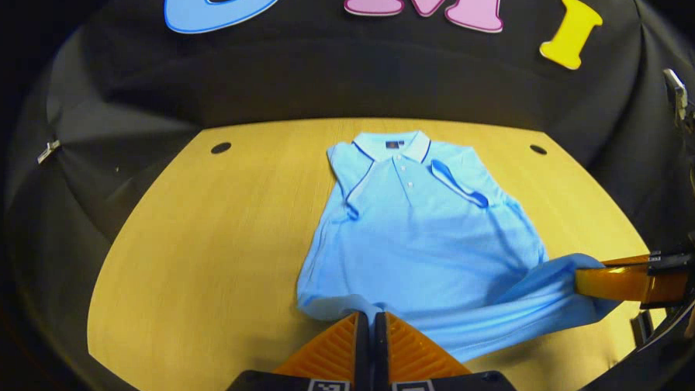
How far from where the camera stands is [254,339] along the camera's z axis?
222 millimetres

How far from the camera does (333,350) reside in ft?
0.306

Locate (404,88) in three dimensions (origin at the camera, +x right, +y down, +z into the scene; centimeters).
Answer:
(13.0, -29.7, 53.7)

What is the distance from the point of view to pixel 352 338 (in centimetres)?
10.3

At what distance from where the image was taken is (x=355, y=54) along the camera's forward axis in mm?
460

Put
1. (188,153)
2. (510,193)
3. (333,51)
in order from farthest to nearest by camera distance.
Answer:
(188,153) → (333,51) → (510,193)

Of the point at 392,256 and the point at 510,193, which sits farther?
the point at 510,193

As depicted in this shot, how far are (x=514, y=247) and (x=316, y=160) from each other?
0.393 meters

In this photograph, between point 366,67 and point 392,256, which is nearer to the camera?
point 392,256

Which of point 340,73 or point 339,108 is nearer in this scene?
point 340,73

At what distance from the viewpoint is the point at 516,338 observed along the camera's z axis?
0.160 meters

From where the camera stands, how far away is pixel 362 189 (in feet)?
1.327

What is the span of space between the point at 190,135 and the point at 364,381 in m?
0.792

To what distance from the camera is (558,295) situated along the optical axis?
15.9cm

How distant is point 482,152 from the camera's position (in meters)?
0.505

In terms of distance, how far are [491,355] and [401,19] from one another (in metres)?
0.640

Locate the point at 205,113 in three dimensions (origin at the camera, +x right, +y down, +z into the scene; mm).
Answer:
(-406, -263, 584)

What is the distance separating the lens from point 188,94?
1.642 feet

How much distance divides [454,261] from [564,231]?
0.245m

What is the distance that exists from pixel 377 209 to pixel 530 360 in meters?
0.327

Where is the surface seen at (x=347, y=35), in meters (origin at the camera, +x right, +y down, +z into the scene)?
(-0.010, -0.378, 0.416)

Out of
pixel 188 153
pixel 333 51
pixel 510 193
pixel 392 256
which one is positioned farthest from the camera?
pixel 188 153
